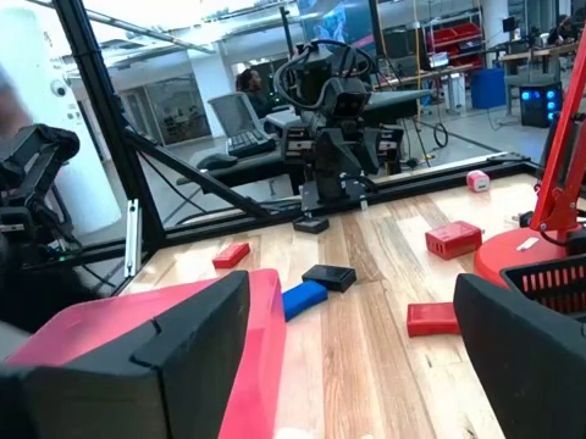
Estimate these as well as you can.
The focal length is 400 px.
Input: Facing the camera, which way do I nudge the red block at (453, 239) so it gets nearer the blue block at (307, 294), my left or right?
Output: Right
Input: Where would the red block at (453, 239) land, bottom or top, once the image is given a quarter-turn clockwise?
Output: Bottom
